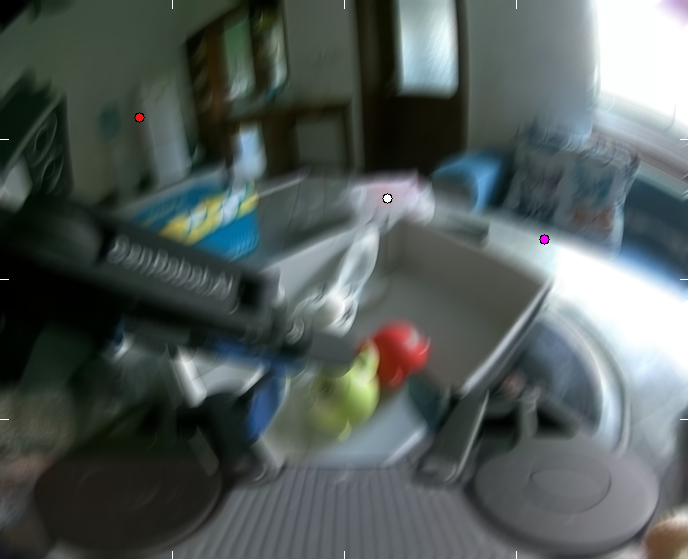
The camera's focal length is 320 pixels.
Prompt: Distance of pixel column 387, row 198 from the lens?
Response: Roughly 454 mm.

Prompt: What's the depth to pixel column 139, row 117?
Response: Roughly 2967 mm.

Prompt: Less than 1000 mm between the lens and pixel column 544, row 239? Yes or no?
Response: Yes.

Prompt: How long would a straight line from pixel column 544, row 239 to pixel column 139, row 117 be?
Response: Roughly 4453 mm.

